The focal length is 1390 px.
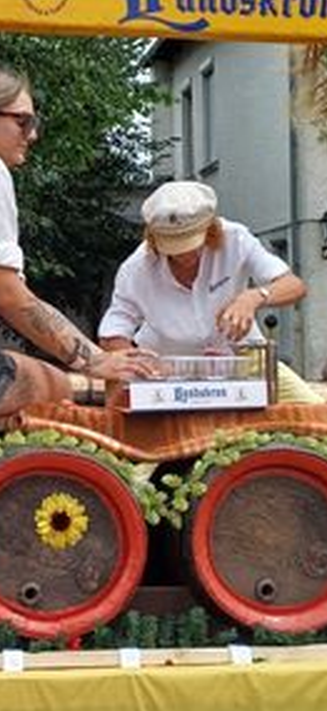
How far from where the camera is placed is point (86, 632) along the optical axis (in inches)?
104

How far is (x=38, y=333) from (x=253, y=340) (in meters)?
0.48

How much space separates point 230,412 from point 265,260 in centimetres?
58

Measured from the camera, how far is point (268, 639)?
8.73ft

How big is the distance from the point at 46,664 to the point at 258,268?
1167mm

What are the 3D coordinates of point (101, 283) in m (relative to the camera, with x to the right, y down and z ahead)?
(-0.70, -0.81, 15.46)

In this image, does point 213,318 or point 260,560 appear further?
point 213,318

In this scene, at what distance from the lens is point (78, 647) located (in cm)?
263

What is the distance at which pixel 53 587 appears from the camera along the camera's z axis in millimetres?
2644

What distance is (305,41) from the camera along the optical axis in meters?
3.08

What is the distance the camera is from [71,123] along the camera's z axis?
985 centimetres

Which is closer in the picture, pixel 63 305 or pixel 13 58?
pixel 13 58

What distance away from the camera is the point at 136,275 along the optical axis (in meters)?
3.35

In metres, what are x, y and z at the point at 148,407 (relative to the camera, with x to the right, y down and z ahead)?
(-0.03, 0.10, 2.72)

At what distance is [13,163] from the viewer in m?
2.97

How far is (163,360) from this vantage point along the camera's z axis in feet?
9.30

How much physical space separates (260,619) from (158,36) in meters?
1.23

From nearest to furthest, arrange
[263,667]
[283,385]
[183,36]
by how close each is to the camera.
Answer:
1. [263,667]
2. [183,36]
3. [283,385]

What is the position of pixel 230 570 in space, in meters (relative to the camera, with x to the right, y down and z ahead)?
(0.13, 0.41, 2.73)

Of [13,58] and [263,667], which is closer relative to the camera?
[263,667]

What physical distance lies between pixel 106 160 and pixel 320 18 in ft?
41.2

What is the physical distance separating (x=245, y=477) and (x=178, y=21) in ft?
3.25

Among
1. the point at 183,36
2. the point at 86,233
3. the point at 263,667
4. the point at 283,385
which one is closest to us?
the point at 263,667
